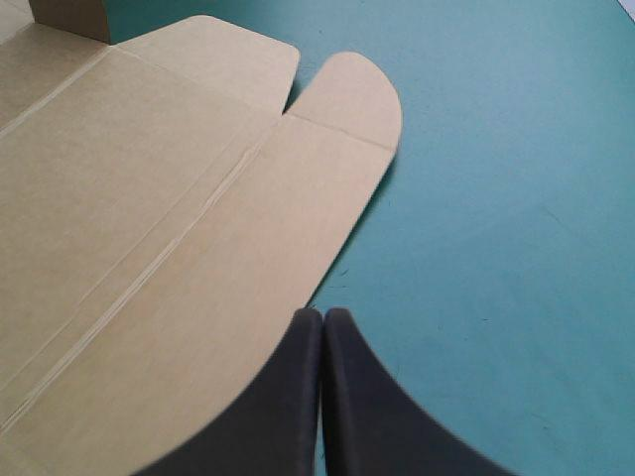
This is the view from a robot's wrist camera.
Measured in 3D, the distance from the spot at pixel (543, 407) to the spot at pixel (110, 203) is 0.299 metres.
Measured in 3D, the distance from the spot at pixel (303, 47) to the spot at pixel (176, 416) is 0.388 metres.
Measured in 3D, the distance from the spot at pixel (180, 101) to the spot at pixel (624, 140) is 0.378 metres.
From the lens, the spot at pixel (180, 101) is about 0.430 metres away.
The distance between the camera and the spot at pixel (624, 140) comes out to 0.413 metres.
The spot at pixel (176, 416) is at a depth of 0.254 metres.
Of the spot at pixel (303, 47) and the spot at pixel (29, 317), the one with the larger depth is the spot at pixel (303, 47).
